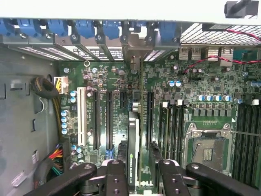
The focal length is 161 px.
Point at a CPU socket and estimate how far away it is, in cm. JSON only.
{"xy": [210, 149], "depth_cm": 25.3}
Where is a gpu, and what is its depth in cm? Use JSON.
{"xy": [133, 139], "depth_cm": 17.6}
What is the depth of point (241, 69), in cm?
24.3
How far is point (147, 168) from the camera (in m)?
0.256
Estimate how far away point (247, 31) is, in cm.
13.2
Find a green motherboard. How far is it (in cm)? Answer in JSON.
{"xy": [163, 81], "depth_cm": 24.1}
